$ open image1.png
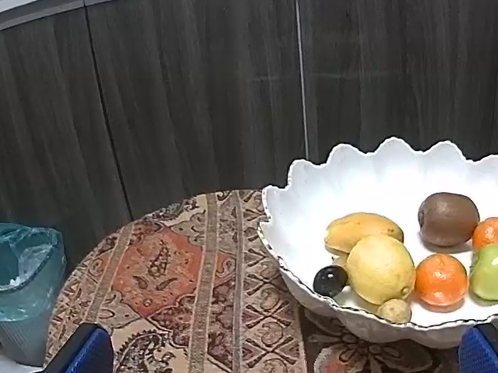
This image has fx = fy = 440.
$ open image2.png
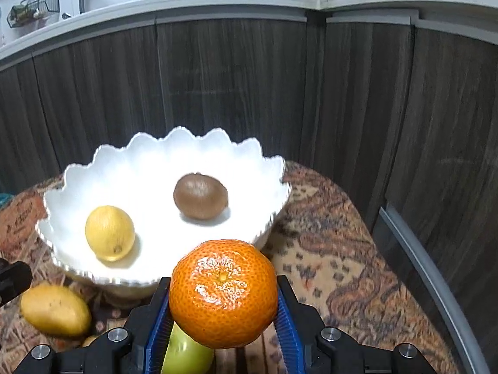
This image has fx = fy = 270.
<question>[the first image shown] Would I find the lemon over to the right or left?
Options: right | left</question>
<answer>right</answer>
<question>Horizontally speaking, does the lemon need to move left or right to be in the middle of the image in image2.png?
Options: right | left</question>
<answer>right</answer>
